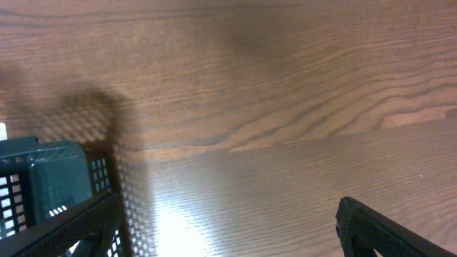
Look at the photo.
What advance is still needed to bring the fingertips level with the basket near (x=49, y=186)? Tell me briefly. Answer: Approximately 16.3 cm.
In the photo, does the basket near (x=49, y=186) appear to the left of the hand? Answer: yes
